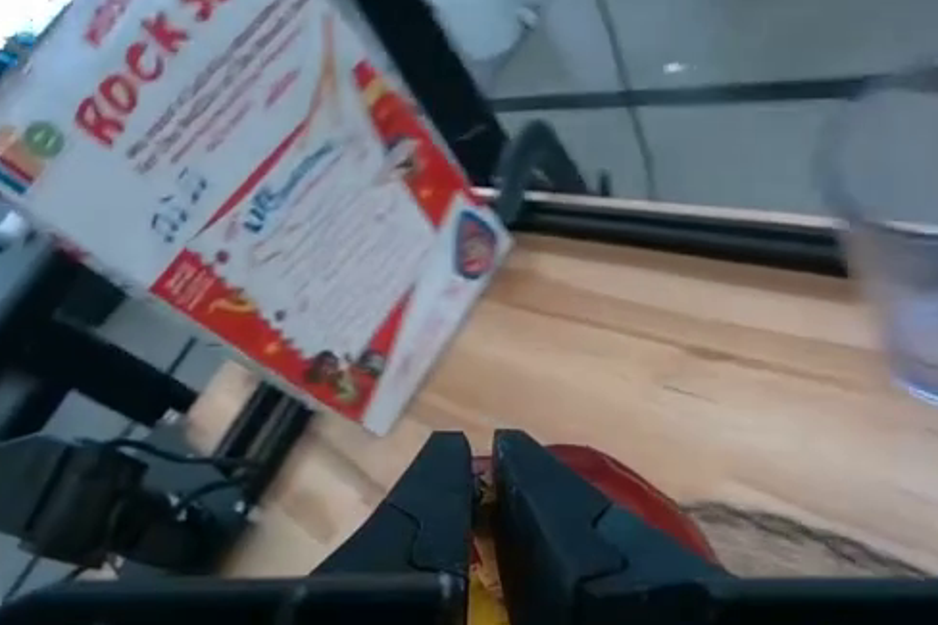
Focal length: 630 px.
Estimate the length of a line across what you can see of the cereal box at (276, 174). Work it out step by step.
Physical size: about 31.4 cm
Opposite edges: (54, 25), (469, 304)
Size in the image = sqrt((469 - 54)^2 + (304 - 25)^2) = 500 px
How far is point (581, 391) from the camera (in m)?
0.408
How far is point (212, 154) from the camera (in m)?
0.340
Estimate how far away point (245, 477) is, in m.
0.523
